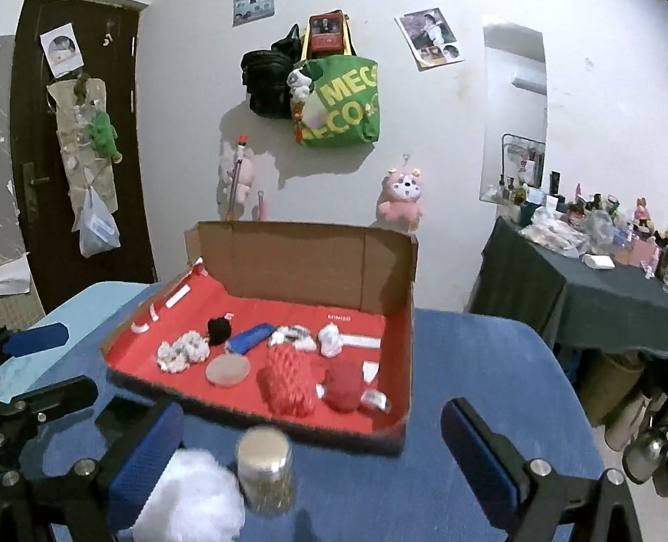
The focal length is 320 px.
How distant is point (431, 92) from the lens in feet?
3.574

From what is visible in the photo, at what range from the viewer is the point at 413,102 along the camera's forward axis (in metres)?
1.123

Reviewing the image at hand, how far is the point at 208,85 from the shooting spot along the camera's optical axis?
4.040ft

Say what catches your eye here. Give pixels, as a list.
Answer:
- red-lined box (404, 365)

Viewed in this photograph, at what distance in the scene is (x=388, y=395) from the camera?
1.030 ft

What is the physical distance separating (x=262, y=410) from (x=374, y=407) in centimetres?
11.8

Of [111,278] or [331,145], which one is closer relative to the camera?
[331,145]

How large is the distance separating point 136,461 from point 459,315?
516mm

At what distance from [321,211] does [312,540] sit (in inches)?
51.22

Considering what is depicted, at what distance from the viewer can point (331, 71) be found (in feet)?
3.262

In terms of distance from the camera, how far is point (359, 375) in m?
0.316

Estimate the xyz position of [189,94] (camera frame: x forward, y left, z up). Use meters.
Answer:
(1.261, 0.688, 0.908)

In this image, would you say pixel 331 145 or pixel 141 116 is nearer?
pixel 331 145

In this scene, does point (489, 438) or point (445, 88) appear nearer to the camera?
point (489, 438)

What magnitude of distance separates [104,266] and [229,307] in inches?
49.65

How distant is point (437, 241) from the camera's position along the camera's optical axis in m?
1.331

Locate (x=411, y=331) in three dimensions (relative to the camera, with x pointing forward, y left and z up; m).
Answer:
(0.322, -0.083, -0.063)

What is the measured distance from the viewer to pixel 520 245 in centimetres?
94.3
